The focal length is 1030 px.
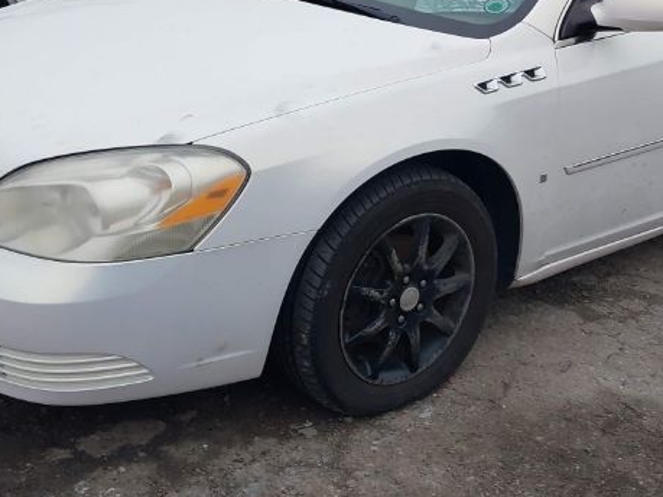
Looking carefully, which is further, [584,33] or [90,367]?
[584,33]

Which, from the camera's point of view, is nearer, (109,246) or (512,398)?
(109,246)

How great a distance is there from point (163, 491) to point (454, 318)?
100 cm

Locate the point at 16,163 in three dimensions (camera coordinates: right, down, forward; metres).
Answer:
(-0.75, -0.20, 2.51)

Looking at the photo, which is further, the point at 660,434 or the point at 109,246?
the point at 660,434

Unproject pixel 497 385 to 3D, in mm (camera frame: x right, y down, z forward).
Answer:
(528, 432, 3287)

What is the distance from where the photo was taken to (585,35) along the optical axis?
3209mm

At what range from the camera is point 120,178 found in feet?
8.15

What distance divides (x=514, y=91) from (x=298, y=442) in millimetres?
1197

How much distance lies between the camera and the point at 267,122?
102 inches

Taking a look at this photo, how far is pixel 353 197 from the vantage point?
9.07 feet

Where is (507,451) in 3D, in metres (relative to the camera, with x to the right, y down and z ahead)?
(0.50, 0.57, 2.94)

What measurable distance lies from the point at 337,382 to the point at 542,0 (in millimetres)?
1344

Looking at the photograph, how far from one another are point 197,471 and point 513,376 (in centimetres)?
109

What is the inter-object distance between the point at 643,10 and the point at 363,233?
3.70 ft

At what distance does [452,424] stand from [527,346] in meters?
0.59

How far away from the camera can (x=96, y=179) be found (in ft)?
8.13

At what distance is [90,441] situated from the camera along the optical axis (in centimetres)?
293

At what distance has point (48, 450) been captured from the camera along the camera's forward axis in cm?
288

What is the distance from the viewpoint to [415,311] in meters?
3.04

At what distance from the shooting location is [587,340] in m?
3.60
